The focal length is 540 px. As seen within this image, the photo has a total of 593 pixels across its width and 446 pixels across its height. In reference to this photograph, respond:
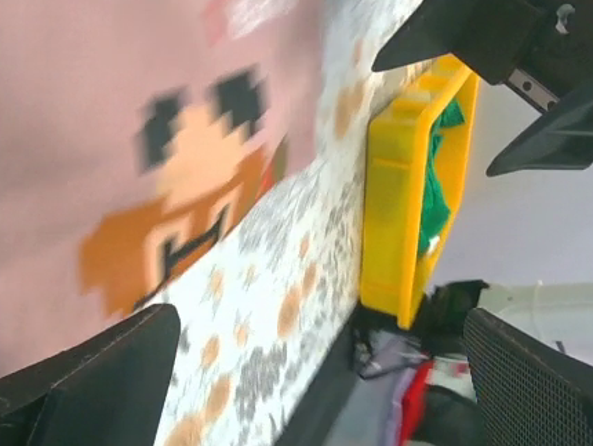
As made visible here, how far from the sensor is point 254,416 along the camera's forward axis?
1.300 feet

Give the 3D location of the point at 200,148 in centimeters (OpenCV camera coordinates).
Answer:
(-3.5, -2.7, 20.5)

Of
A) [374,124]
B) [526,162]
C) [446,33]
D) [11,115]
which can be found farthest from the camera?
[374,124]

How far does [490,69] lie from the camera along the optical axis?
330 mm

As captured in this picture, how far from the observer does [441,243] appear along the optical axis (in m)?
0.763

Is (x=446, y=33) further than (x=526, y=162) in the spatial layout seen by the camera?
Yes

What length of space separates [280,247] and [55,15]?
259mm

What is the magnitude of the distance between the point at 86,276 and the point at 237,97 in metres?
0.093

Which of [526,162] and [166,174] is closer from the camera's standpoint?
[166,174]

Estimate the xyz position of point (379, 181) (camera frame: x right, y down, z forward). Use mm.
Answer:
(85, -41, 545)

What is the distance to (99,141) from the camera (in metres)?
0.161

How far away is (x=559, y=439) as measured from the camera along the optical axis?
0.085 metres

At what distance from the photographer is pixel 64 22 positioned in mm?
148

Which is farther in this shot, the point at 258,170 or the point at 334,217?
the point at 334,217

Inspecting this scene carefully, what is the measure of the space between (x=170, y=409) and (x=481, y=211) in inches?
28.90

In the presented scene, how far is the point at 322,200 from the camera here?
45.1 centimetres

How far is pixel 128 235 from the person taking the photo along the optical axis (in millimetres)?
187

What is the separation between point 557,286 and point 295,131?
0.412 meters

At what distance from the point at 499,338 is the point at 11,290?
0.140 m

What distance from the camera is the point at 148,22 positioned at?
0.176m

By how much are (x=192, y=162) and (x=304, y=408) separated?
368 millimetres

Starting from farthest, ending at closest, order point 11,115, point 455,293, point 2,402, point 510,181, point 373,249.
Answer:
point 510,181
point 455,293
point 373,249
point 11,115
point 2,402

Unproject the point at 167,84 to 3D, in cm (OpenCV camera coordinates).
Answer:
(-4.3, -4.6, 18.4)
